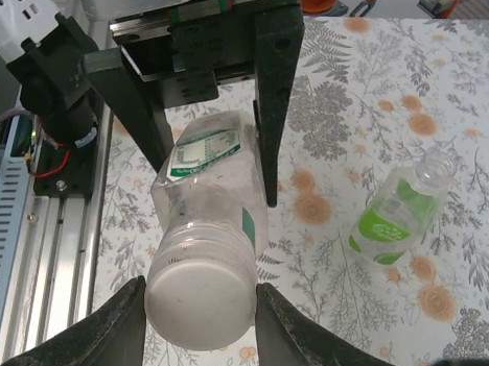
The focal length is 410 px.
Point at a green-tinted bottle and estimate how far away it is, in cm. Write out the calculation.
Position in the image: (398, 215)
Edge pixels: (380, 187), (431, 224)
Size in the image = √((431 − 380)² + (224 − 187)²) = 63 px
Physical size ≈ 5.6 cm
Depth = focal length × physical size ÷ size in the image = 410 × 5.6 ÷ 63 = 36.4 cm
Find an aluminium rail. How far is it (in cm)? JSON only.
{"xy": [27, 271], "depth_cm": 45.7}
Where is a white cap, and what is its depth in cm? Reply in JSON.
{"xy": [200, 302], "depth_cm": 14.5}
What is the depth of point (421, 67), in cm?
62.3
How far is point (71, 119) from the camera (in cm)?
48.0
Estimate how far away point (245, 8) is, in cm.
18.5
